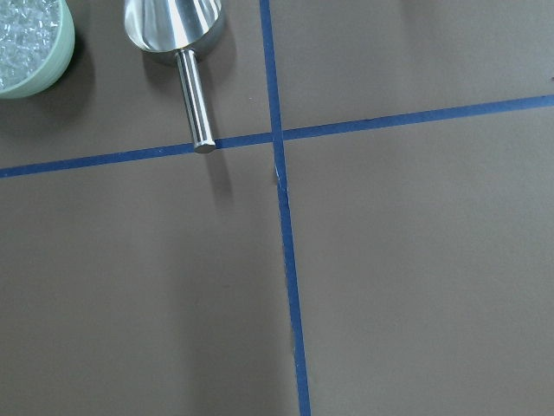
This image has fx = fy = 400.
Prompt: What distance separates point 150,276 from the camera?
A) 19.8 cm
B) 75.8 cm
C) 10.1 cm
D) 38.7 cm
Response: D

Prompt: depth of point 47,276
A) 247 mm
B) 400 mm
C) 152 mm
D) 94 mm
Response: B

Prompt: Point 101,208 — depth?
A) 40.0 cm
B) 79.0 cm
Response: A

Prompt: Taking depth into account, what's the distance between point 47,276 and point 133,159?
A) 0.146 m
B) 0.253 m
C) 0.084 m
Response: A

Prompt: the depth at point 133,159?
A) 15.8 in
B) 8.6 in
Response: A

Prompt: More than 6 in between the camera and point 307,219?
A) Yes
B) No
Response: A

